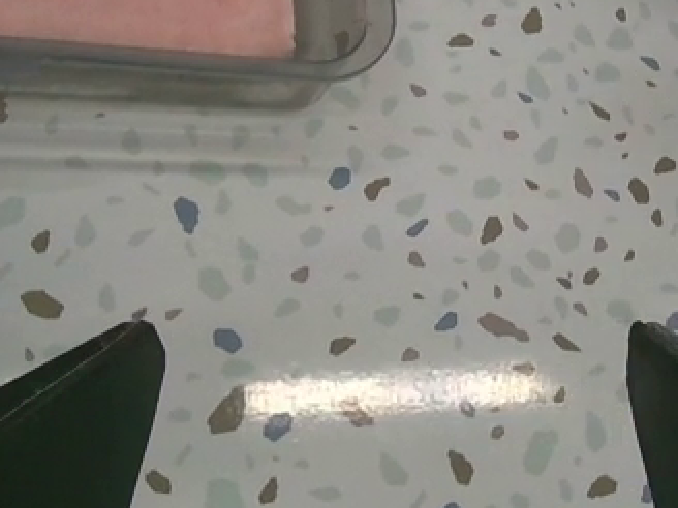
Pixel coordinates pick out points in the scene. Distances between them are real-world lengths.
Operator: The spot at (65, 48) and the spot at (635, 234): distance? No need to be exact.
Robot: 344 mm
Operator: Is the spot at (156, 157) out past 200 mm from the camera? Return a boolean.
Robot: True
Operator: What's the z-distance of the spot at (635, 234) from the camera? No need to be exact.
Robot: 495 mm
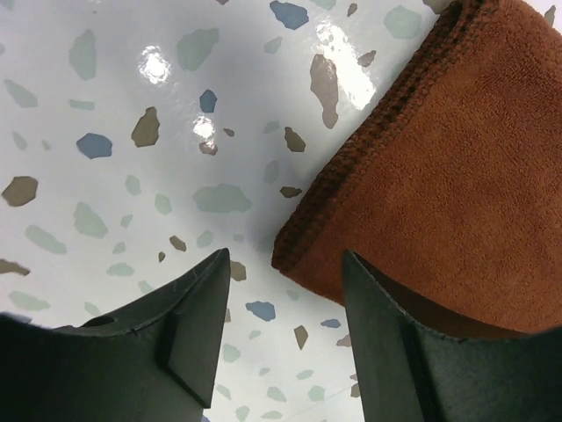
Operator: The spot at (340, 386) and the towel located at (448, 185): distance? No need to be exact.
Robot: 150 mm
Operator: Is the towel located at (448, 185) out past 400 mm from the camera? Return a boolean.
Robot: False
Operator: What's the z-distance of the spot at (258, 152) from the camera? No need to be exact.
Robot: 162 mm
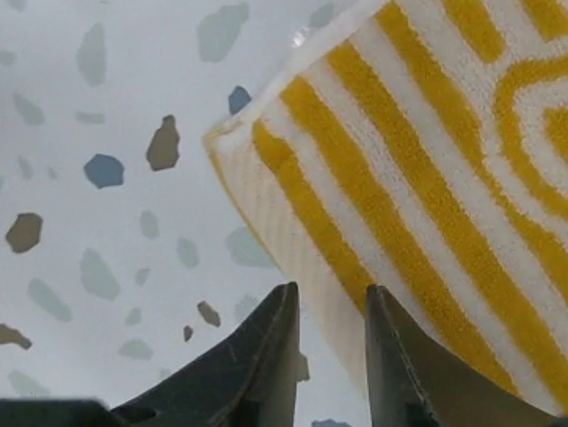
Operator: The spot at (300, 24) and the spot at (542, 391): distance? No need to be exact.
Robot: 125 mm
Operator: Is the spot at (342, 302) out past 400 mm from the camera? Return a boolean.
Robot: False
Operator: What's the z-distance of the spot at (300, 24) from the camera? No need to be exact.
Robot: 178 mm
